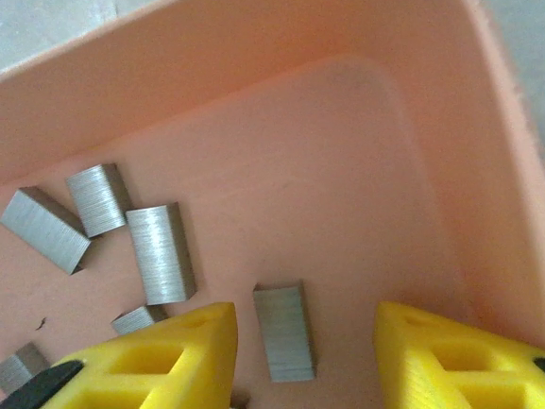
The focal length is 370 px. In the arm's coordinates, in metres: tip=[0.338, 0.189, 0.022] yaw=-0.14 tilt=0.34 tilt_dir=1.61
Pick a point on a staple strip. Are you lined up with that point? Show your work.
Staple strip: at (283, 332)
Going straight down, the gripper lands at: (304, 315)
Error right in the picture ≈ -0.005 m
Error up in the picture ≈ -0.006 m
Picture right, in the arm's axes = (cos(yaw), sin(yaw)) = (cos(-0.14), sin(-0.14)) = (0.990, -0.140)
Picture up, in the arm's axes = (-sin(yaw), cos(yaw)) = (0.140, 0.990)
Move = error right × picture right + error up × picture up = -0.005 × (0.990, -0.140) + (-0.006) × (0.140, 0.990) = (-0.006, -0.005) m
Target = tip + move = (0.338, 0.189) + (-0.006, -0.005) = (0.332, 0.184) m
Length of the move = √((-0.006)² + (-0.005)²) = 0.008 m
Lined up (within 0.02 m)? 0.008 < 0.02, so yes
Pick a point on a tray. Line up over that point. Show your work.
Tray: at (283, 50)
Going straight down, the gripper lands at: (304, 315)
Error right in the picture ≈ -0.003 m
Error up in the picture ≈ 0.065 m
Picture right, in the arm's axes = (cos(yaw), sin(yaw)) = (cos(-0.14), sin(-0.14)) = (0.990, -0.140)
Picture up, in the arm's axes = (-sin(yaw), cos(yaw)) = (0.140, 0.990)
Move = error right × picture right + error up × picture up = -0.003 × (0.990, -0.140) + 0.065 × (0.140, 0.990) = (0.006, 0.065) m
Target = tip + move = (0.338, 0.189) + (0.006, 0.065) = (0.344, 0.254) m
Length of the move = √(0.006² + 0.065²) = 0.065 m
Lined up before the move (within 0.02 m)? 0.065 ≥ 0.02, so no
